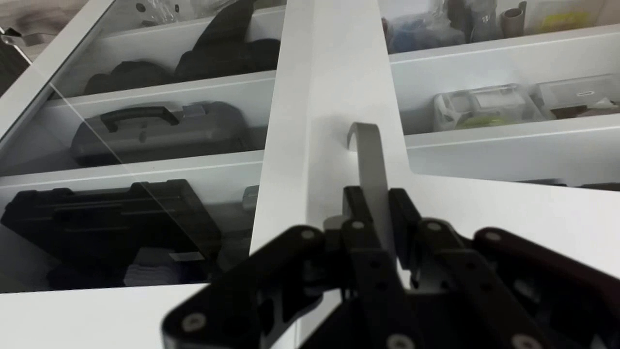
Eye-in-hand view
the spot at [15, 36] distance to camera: 1337 millimetres
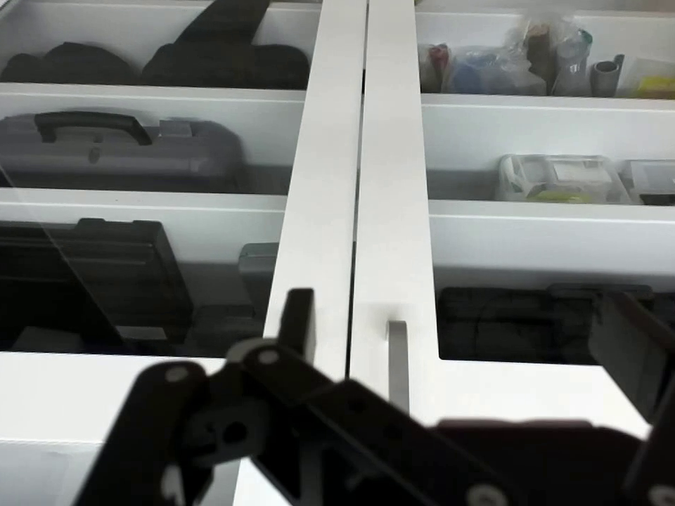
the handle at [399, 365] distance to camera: 341 millimetres
